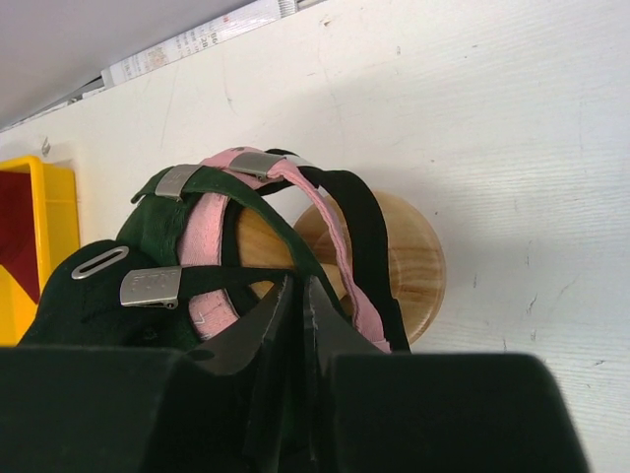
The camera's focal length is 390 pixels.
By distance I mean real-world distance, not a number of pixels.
The estimated distance from the spot at pixel [161, 265] to the spot at pixel [201, 30] is 0.402 meters.
Measured from the camera, the spot at pixel [542, 354] sits behind the spot at pixel [161, 265] by 0.135 meters.
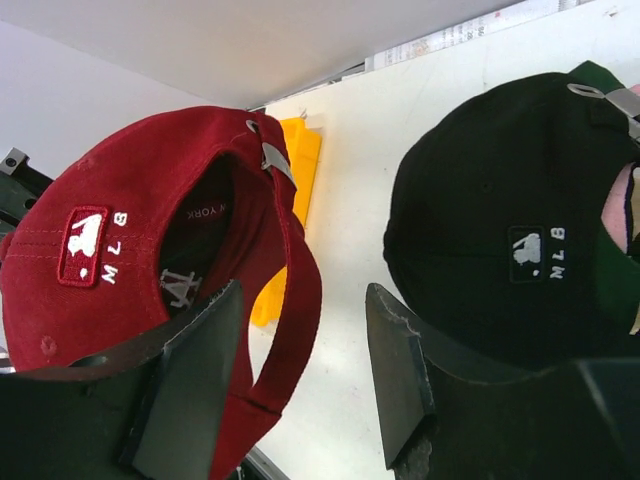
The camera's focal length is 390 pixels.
The estimated distance from the spot at pixel [190, 21] to the spot at pixel [349, 71] is 0.282 meters.
Measured from the camera, the spot at pixel [421, 41] sits behind the spot at pixel [591, 109] by 0.394 meters.
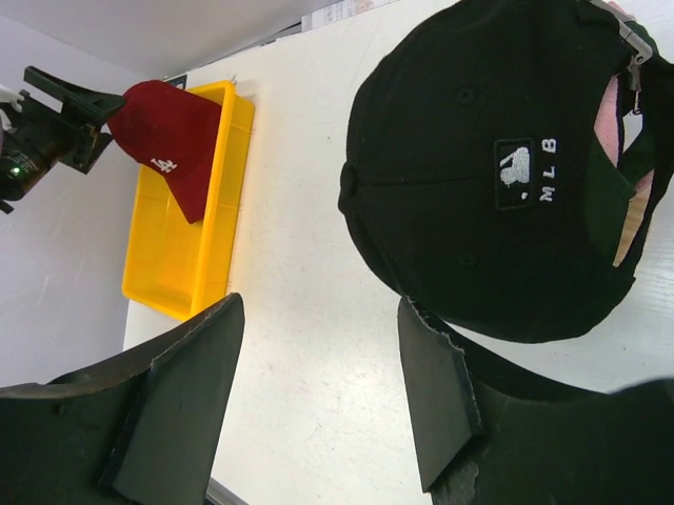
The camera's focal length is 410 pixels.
The estimated distance from the spot at pixel [400, 242] to the spot at pixel [215, 354] is 0.120 meters.
Measured from the camera, the spot at pixel [374, 297] sits behind the spot at pixel [400, 242] by 0.286 meters.
